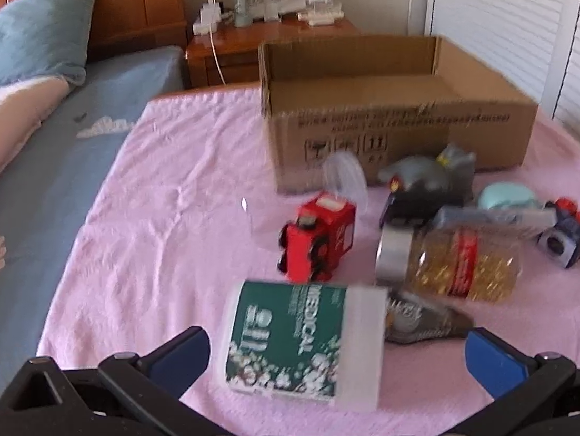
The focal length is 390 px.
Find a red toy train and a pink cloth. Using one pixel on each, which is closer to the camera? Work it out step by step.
Red toy train: at (315, 241), depth ≈ 23.0 cm
Pink cloth: at (162, 246), depth ≈ 29.0 cm
Compare the depths: 23.0 < 29.0
Closer: red toy train
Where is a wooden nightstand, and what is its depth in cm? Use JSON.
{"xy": [236, 46], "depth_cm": 89.4}
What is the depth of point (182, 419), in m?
0.066
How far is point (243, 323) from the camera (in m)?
0.188
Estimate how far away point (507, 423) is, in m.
0.064
